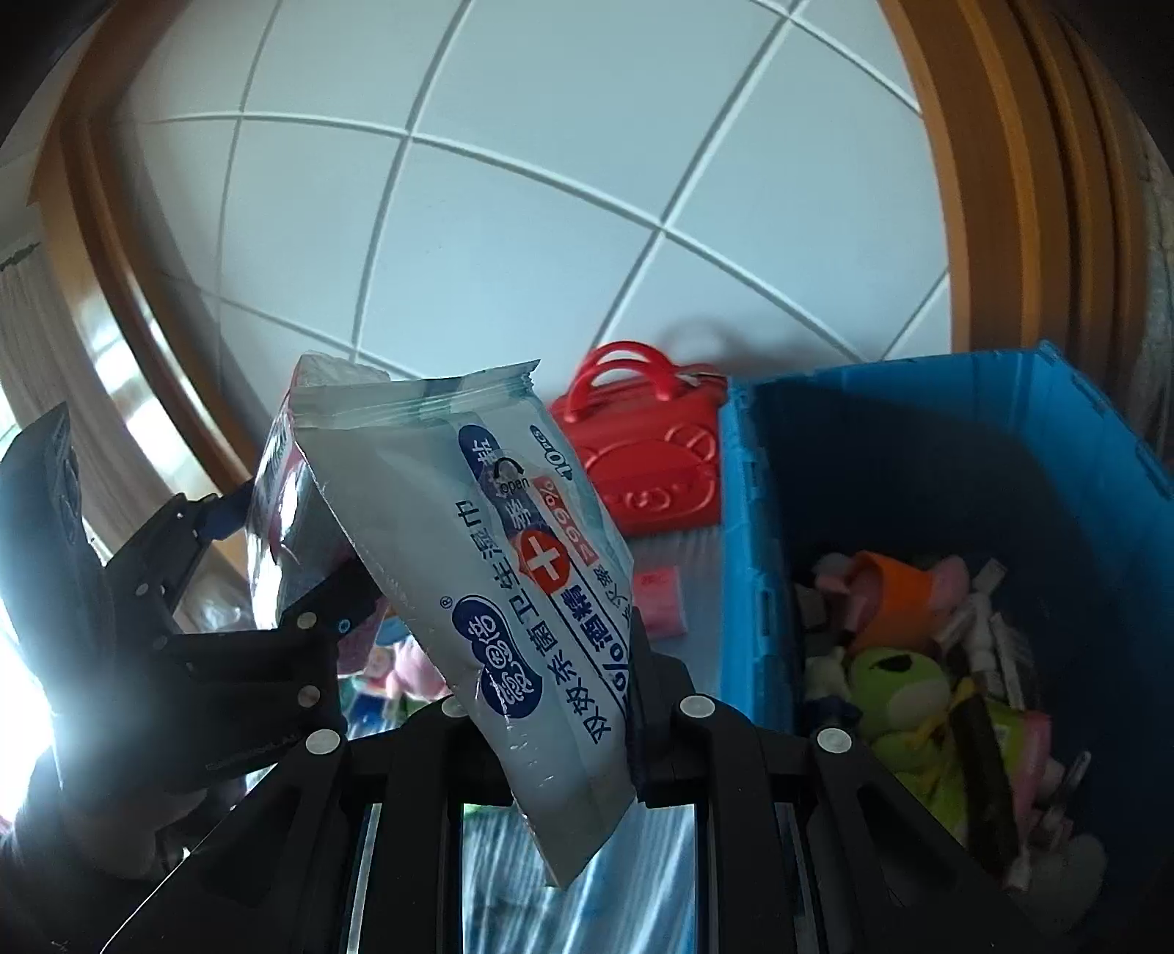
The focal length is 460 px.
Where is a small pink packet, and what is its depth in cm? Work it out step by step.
Position in the image: (661, 599)
Endpoints: (654, 569), (663, 638)
Apparent size = √((663 − 654)² + (638 − 569)²) = 70 px
Physical size ≈ 9.4 cm
Depth = focal length × physical size ÷ apparent size = 460 × 9.4 ÷ 70 = 61.8 cm
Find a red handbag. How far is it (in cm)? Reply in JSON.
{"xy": [646, 456], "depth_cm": 61.5}
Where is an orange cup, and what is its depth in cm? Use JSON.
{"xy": [896, 595], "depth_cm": 35.2}
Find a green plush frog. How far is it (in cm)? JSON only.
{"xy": [899, 698], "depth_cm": 29.9}
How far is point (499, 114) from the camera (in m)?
0.469
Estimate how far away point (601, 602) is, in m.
0.100
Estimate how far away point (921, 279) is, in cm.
48.9
